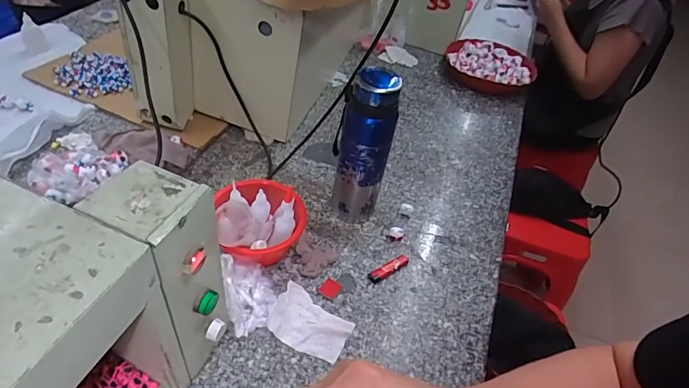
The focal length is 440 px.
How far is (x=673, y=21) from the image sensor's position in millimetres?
1157

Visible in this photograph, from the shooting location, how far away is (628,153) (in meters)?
1.32

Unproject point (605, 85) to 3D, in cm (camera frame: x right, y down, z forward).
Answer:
(71.1, -29.5, 119.8)

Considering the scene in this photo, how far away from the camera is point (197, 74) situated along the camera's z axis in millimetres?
854

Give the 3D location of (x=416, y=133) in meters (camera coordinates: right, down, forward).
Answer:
(0.164, -0.139, 1.004)

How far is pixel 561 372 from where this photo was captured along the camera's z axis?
325 millimetres

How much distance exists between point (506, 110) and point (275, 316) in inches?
31.26

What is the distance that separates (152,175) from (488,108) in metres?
0.90

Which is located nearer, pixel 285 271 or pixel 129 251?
pixel 129 251

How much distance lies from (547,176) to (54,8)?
5.170 ft

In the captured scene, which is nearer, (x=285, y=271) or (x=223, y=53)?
(x=285, y=271)

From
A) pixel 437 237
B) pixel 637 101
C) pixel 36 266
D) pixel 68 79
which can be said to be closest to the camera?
pixel 36 266

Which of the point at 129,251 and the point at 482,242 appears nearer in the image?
the point at 129,251

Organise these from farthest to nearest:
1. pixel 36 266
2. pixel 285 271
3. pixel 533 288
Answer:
1. pixel 533 288
2. pixel 285 271
3. pixel 36 266

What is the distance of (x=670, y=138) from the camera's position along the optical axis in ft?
4.23

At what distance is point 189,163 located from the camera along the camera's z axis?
850 mm

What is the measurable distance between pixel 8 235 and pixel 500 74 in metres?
1.09

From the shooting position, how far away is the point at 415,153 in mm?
946

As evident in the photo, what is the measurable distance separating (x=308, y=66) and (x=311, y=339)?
2.412 feet

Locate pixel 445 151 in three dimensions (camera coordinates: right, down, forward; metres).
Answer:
(0.222, -0.094, 0.964)

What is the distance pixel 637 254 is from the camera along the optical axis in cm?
138.3

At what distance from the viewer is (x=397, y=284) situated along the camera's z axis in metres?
0.71

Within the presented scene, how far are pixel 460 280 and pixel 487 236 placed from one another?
0.12 meters
